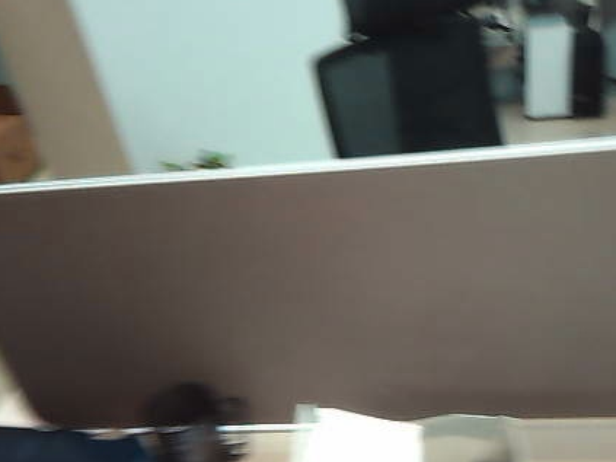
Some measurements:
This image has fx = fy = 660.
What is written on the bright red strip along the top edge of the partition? The strip along the top edge is white or silvery rather than red, and no writing is visible on it.
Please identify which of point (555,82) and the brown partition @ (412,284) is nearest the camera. Comparing point (555,82) and the brown partition @ (412,284), the smaller distance from the camera belongs to the brown partition @ (412,284).
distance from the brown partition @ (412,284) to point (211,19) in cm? The actual distance between the brown partition @ (412,284) and point (211,19) is close to 153.6 cm.
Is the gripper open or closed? That can't be told, because no gripper jaws are clearly visible in the photo.
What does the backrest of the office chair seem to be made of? It seems to be made of a dark mesh fabric.
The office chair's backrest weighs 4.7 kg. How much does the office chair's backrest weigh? 4.7 kg
